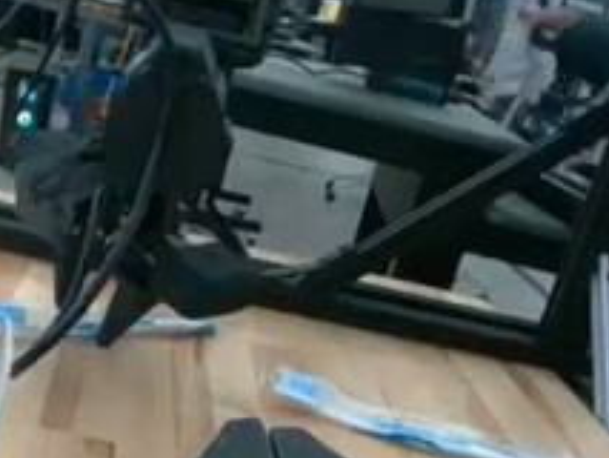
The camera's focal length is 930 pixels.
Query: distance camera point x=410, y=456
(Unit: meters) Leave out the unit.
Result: 0.536
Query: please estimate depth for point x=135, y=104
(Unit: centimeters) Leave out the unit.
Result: 46.7
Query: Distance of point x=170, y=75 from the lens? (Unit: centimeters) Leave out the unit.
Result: 46.1
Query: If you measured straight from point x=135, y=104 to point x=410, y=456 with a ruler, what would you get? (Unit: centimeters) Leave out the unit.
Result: 25.2
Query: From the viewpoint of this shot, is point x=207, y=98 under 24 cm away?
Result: no
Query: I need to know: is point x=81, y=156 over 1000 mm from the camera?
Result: no
